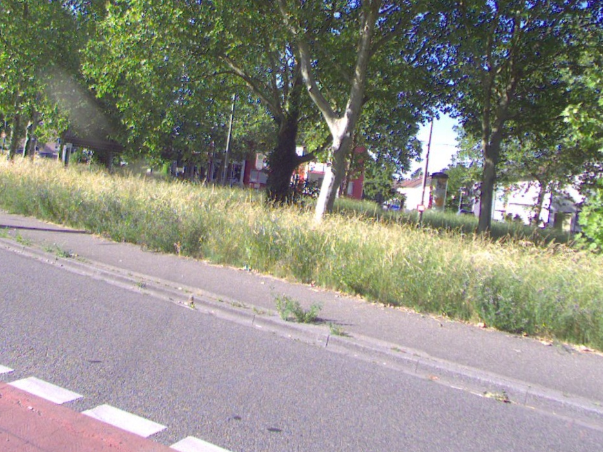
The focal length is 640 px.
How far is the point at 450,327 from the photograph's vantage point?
840cm

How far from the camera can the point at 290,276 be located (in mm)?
10284

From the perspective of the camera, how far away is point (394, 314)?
8.81 m

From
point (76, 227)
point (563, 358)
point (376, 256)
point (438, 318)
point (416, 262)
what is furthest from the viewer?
point (76, 227)

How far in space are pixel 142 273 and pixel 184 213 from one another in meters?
3.70

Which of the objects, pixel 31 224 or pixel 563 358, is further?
pixel 31 224

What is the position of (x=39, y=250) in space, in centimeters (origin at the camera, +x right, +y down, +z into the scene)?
(-436, 41, 1020)

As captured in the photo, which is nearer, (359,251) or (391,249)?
(359,251)

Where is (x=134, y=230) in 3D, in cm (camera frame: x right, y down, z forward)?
(-328, 10, 1221)

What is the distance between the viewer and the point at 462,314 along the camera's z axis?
29.2 feet

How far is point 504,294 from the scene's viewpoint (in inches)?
354

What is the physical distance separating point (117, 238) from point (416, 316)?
6.21 m

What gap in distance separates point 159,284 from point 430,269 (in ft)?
13.5

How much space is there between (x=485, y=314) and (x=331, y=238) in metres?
2.58

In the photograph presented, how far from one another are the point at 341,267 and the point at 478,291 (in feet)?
5.85

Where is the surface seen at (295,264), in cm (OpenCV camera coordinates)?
(-11, 59, 1031)

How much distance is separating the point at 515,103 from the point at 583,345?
28.7 m

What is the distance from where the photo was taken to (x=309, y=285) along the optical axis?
10.1m

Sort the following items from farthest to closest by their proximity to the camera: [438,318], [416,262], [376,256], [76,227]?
1. [76,227]
2. [376,256]
3. [416,262]
4. [438,318]

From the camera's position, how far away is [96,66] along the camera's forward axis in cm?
2728

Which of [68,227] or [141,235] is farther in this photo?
[68,227]

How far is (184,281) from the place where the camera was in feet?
30.0

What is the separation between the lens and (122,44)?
1642 cm
